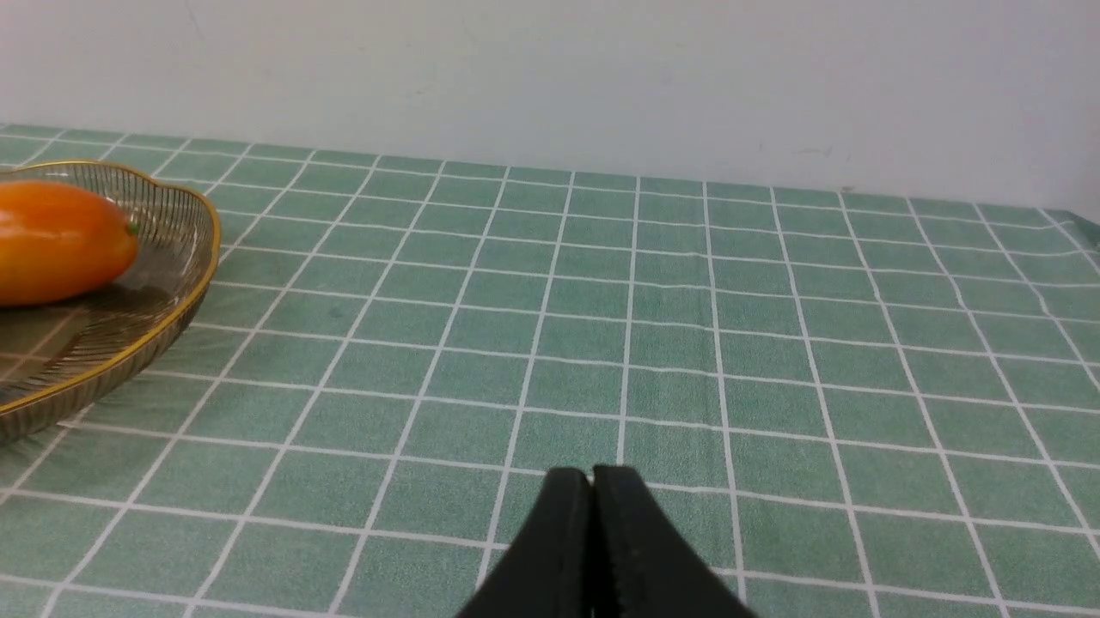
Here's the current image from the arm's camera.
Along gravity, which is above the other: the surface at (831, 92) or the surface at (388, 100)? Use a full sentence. Of the surface at (831, 92) and the surface at (388, 100), the surface at (831, 92) is higher.
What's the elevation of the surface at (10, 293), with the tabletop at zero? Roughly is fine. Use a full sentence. Measured up from the tabletop, the surface at (10, 293) is at 0.02 meters.
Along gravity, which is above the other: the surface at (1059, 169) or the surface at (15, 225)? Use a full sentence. Of the surface at (1059, 169) and the surface at (15, 225), the surface at (15, 225) is higher.
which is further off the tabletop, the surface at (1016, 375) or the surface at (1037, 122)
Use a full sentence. The one that's higher is the surface at (1037, 122).
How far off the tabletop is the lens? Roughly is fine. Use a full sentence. The camera is 0.24 meters above the tabletop.
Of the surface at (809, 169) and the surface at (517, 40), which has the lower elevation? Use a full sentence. The one that's lower is the surface at (809, 169).
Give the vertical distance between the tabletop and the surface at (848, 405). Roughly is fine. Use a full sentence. The surface at (848, 405) is 0.00 meters above the tabletop.
